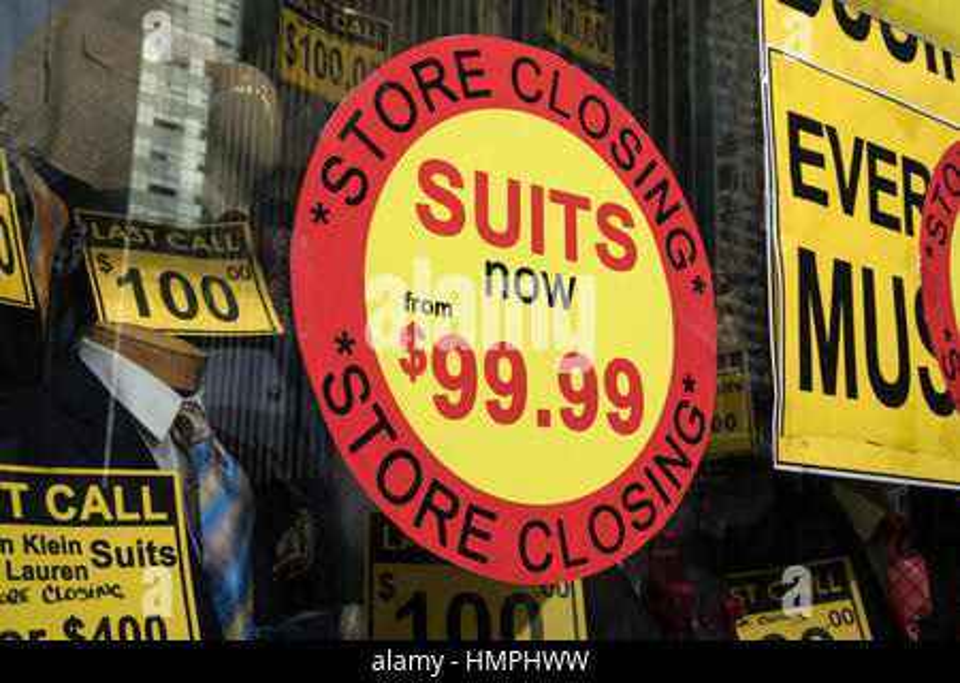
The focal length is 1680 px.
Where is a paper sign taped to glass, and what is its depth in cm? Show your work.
Location: (457, 598)
Edge pixels: (368, 577), (585, 628)
Span in the image = √((585 − 368)² + (628 − 577)²) = 223 px
Real span ≈ 28.8 cm
Distance from the camera = focal length × real span / span in the image = 1680 × 28.8 / 223 = 217.0 cm
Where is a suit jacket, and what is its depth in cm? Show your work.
Location: (86, 445)
Edge pixels: (39, 389), (222, 637)
Span in the image = √((222 − 39)² + (637 − 389)²) = 308 px
Real span ≈ 35.0 cm
Distance from the camera = focal length × real span / span in the image = 1680 × 35.0 / 308 = 190.9 cm
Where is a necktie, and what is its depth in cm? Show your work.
Location: (218, 519)
Edge pixels: (193, 402), (244, 639)
Span in the image = √((244 − 193)² + (639 − 402)²) = 242 px
Real span ≈ 28.6 cm
Distance from the camera = focal length × real span / span in the image = 1680 × 28.6 / 242 = 198.5 cm
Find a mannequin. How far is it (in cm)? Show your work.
Location: (154, 353)
Edge pixels: (92, 327), (201, 374)
Span in the image = √((201 − 92)² + (374 − 327)²) = 119 px
Real span ≈ 13.8 cm
Distance from the camera = focal length × real span / span in the image = 1680 × 13.8 / 119 = 194.8 cm
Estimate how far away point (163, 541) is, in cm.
192.7
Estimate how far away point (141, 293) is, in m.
1.955
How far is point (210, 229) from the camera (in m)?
2.009
